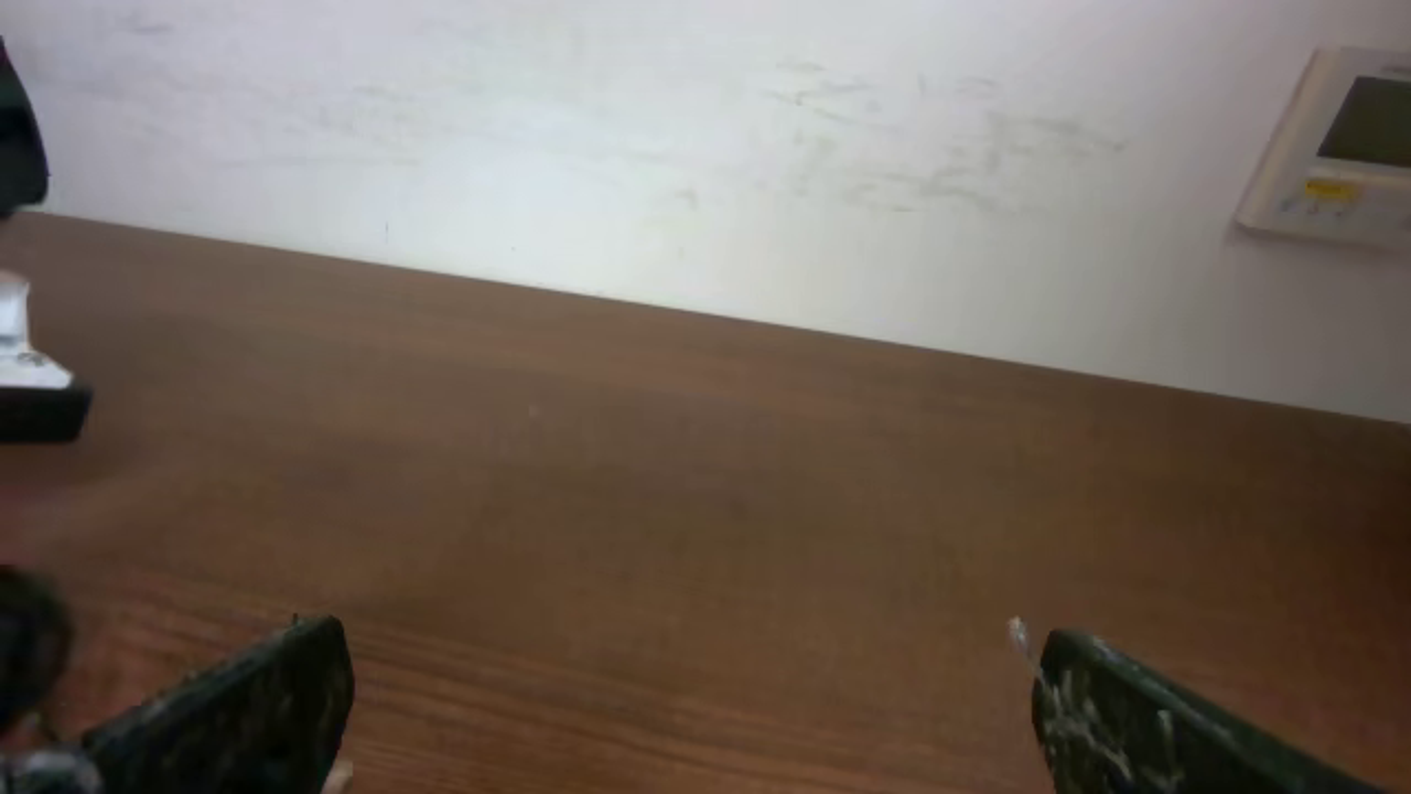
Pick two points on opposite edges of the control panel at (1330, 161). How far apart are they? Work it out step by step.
True span ≈ 13.1 cm
Endpoints: (1323, 236), (1342, 49)
Span in the image = sqrt((1342 - 1323)^2 + (236 - 49)^2) = 188 px
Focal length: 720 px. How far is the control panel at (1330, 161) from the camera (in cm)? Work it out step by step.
Depth = focal length * true span / span in the image = 720 * 13.1 / 188 = 50.2 cm
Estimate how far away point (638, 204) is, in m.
0.596
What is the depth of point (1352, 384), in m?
0.593
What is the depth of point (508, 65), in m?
0.557
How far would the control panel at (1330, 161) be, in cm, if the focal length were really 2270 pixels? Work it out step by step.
Depth = focal length * true span / span in the image = 2270 * 13.1 / 188 = 158.2 cm
